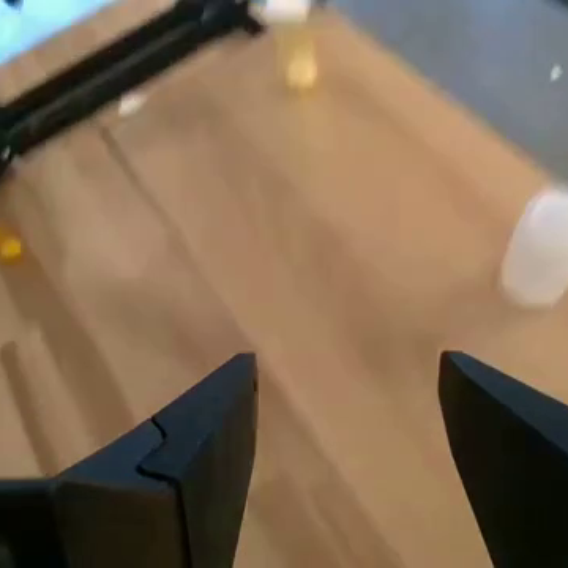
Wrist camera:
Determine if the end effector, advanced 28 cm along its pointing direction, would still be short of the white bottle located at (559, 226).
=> no
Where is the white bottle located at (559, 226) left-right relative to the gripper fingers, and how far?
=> right 9.8 cm
